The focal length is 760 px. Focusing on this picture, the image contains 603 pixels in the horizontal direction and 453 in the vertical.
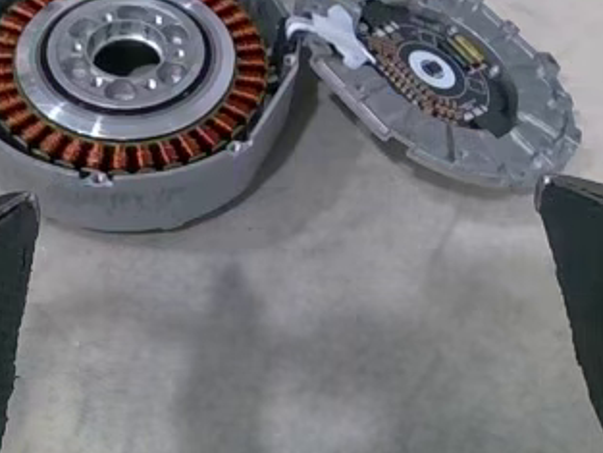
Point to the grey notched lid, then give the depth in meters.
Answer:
(444, 76), 0.228 meters

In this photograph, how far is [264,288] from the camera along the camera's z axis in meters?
0.193

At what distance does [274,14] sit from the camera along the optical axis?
0.713 ft

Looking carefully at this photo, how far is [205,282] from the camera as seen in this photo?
191 millimetres

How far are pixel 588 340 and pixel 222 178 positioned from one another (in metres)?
0.112

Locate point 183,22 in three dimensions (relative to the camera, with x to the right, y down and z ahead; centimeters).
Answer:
(-3.3, -5.7, 20.7)

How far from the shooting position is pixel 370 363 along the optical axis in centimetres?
18.7

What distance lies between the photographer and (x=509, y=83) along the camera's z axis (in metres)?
0.233

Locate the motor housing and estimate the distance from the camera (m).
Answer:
(122, 70), 0.209 m

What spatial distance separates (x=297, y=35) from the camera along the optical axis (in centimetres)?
20.9

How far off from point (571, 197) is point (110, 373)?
0.377 feet

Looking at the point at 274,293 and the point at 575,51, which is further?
the point at 575,51

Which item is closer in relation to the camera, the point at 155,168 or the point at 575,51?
the point at 155,168

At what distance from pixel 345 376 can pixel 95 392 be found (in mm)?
58

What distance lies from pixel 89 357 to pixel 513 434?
0.323 feet

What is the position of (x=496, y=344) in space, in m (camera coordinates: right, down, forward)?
(0.047, 0.028, 0.195)

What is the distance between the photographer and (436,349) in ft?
0.629

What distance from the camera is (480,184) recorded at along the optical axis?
205mm
